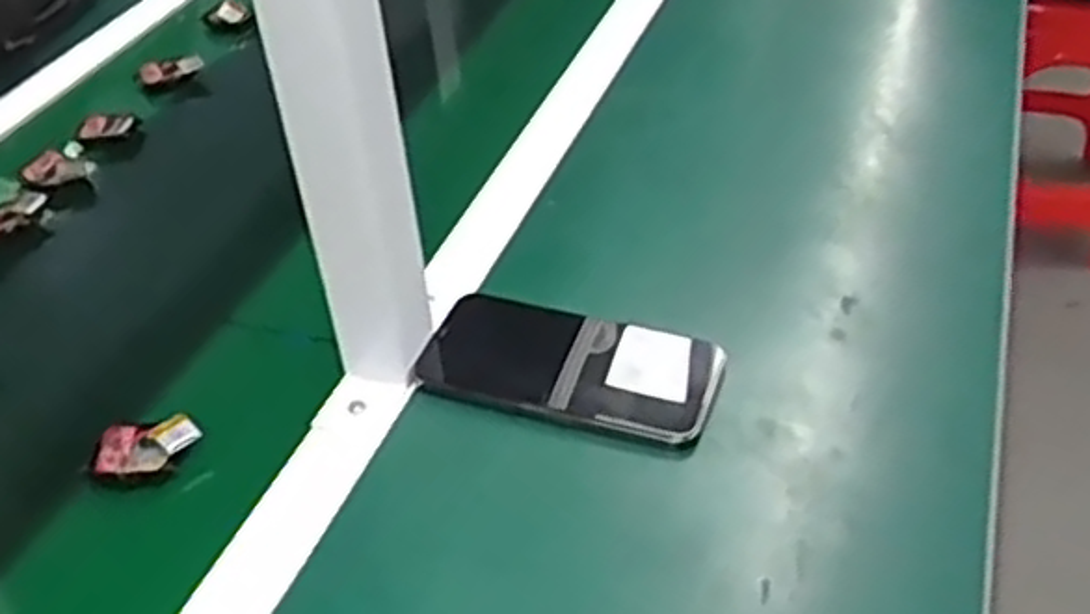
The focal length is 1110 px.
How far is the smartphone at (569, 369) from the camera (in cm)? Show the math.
Opposite edges: (430, 337), (714, 399)
Physical size across the view ≈ 15.9 cm
Size in the image = √((714 - 430)² + (399 - 337)²) = 291 px
Depth = focal length × physical size / size in the image = 1110 × 15.9 / 291 = 60.6 cm
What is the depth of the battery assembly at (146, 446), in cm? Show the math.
Opposite edges: (93, 456), (202, 436)
Physical size across the view ≈ 5.8 cm
Size in the image = √((202 - 93)² + (456 - 436)²) = 111 px
Depth = focal length × physical size / size in the image = 1110 × 5.8 / 111 = 58.0 cm
